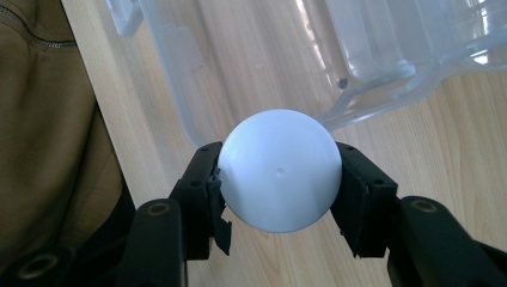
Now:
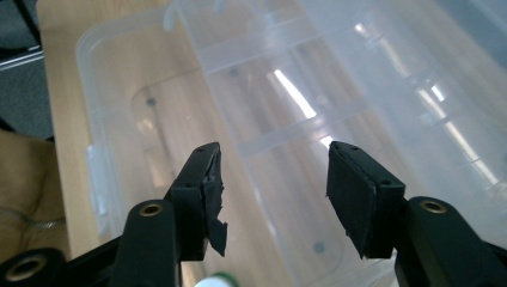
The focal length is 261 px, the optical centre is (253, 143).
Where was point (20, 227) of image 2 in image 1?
[24, 33]
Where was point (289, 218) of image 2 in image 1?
[318, 51]
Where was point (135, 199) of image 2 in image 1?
[150, 17]
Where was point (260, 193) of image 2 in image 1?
[289, 22]
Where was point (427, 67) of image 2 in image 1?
out of view
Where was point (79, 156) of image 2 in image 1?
out of view
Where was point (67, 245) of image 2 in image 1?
[79, 64]
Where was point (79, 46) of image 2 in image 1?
out of view
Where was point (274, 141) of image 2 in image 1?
out of view
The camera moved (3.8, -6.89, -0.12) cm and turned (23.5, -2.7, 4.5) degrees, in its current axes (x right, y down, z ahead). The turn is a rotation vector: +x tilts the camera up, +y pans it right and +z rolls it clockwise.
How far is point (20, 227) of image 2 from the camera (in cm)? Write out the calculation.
Same point in image 1: (24, 33)
Lens distortion: small
Corrected for the turn = (24, 33) rotated by (-23.5, 2.7, -4.5) degrees = (56, 163)
Disparity in y = 163 - 227 = -64 px
Pixels from centre = 163 - 143 = 20 px
Depth = (focal length * move down - pixels from centre * move ahead) / disparity = (261 * (-6.89) - 20 * (-0.12)) / (-64) = (-1798.29 - (-2.4)) / (-64) = -1795.89 / (-64) = 28.1 cm
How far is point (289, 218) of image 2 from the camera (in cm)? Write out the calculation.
Same point in image 1: (318, 51)
Lens distortion: small
Corrected for the turn = (318, 51) rotated by (-23.5, 2.7, -4.5) degrees = (324, 156)
Disparity in y = 156 - 218 = -62 px
Pixels from centre = 156 - 143 = 13 px
Depth = (focal length * move down - pixels from centre * move ahead) / disparity = (261 * (-6.89) - 13 * (-0.12)) / (-62) = (-1798.29 - (-1.56)) / (-62) = -1796.73 / (-62) = 29.0 cm
